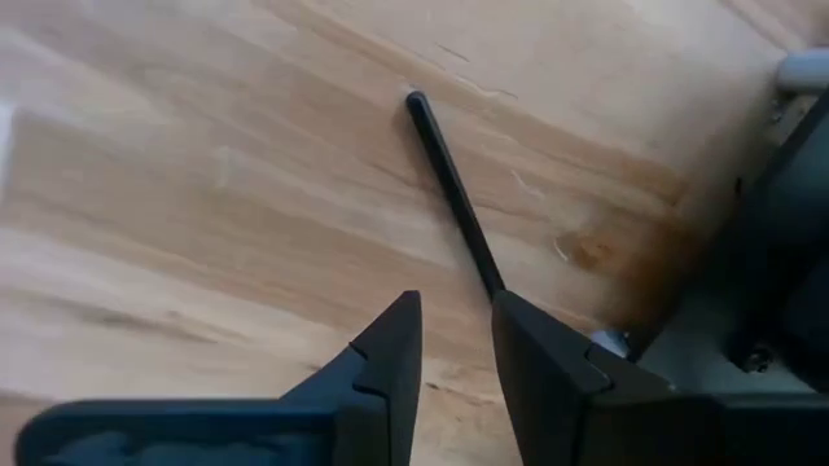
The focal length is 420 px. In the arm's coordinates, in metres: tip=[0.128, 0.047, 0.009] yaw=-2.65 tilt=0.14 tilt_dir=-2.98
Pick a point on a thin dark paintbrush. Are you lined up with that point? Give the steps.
Thin dark paintbrush: at (452, 194)
Spot straight below the gripper: (446, 259)
Gap right in the picture: about 0.002 m
Gap up in the picture: about 0.022 m
Picture right, in the arm's axes = (cos(yaw), sin(yaw)) = (cos(-2.65), sin(-2.65)) = (-0.882, -0.472)
Picture up, in the arm's axes = (-sin(yaw), cos(yaw)) = (0.472, -0.882)
Move = gap right * picture right + gap up * picture up = 0.002 * (-0.882, -0.472) + 0.022 * (0.472, -0.882) = (0.009, -0.020) m
Goal = tip + move = (0.128, 0.047) + (0.009, -0.020) = (0.137, 0.027) m
Length of the move = sqrt(0.009^2 + (-0.020)^2) = 0.022 m
Lined up (within 0.02 m)? 0.022 >= 0.02, so no
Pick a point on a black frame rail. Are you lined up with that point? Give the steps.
Black frame rail: at (790, 194)
Spot straight below the gripper: (446, 259)
Gap right in the picture: about 0.095 m
Gap up in the picture: about 0.024 m
Picture right, in the arm's axes = (cos(yaw), sin(yaw)) = (cos(-2.65), sin(-2.65)) = (-0.882, -0.472)
Picture up, in the arm's axes = (-sin(yaw), cos(yaw)) = (0.472, -0.882)
Move = gap right * picture right + gap up * picture up = 0.095 * (-0.882, -0.472) + 0.024 * (0.472, -0.882) = (-0.072, -0.066) m
Goal = tip + move = (0.128, 0.047) + (-0.072, -0.066) = (0.056, -0.019) m
Length of the move = sqrt((-0.072)^2 + (-0.066)^2) = 0.098 m
Lined up (within 0.02 m)? 0.098 >= 0.02, so no
